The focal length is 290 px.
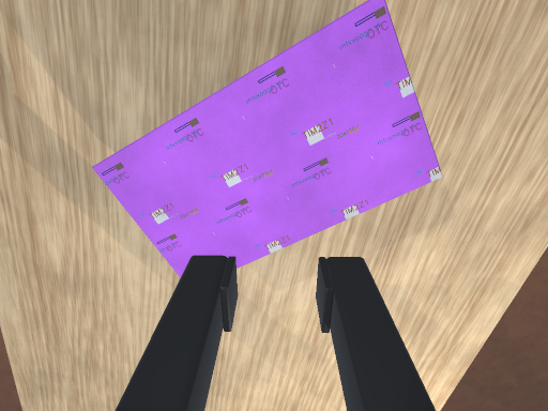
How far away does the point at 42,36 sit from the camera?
245mm

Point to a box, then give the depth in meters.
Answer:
(282,148), 0.182 meters

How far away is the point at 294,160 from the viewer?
0.606 feet

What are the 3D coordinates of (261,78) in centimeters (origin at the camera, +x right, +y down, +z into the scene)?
(-0.7, -7.2, 16.6)

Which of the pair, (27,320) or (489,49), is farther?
(27,320)

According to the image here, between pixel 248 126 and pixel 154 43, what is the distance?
0.459ft

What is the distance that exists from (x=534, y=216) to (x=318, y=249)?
0.731ft

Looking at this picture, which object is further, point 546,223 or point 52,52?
point 546,223

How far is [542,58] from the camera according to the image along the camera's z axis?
242mm

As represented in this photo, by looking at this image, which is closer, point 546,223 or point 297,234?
point 297,234

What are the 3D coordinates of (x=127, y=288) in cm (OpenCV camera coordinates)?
(-17.5, 10.0, 34.9)

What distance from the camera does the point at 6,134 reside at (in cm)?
27.9

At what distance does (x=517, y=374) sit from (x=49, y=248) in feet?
6.934

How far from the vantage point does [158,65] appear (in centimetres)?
25.1

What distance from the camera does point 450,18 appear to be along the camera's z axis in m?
0.232

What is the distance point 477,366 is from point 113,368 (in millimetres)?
1798

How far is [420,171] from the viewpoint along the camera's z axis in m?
0.186

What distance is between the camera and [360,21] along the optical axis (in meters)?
0.154
